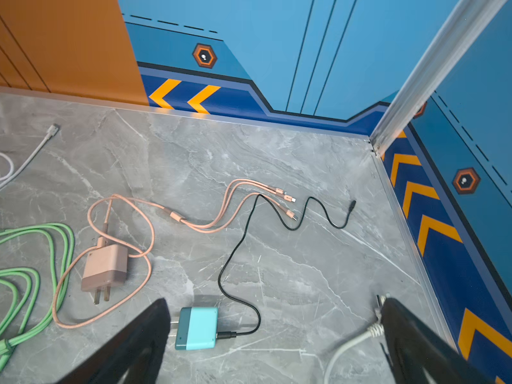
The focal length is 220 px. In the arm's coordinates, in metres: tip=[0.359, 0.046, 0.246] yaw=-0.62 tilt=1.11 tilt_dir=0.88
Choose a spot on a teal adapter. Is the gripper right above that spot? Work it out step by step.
Teal adapter: pixel (197, 320)
Spot straight below the gripper: (248, 343)
Error right in the image ~ -0.064 m
Error up in the image ~ 0.019 m
Image right, in the arm's axes = (cos(yaw), sin(yaw)) = (cos(-0.62), sin(-0.62)) = (0.814, -0.581)
Image up, in the arm's axes = (-sin(yaw), cos(yaw)) = (0.581, 0.814)
Move = error right * image right + error up * image up = -0.064 * (0.814, -0.581) + 0.019 * (0.581, 0.814) = (-0.041, 0.053) m
New position = tip + move = (0.359, 0.046) + (-0.041, 0.053) = (0.318, 0.099) m
Distance to move = sqrt((-0.041)**2 + 0.053**2) = 0.067 m
Lined up (within 0.02 m)? 0.067 >= 0.02, so no
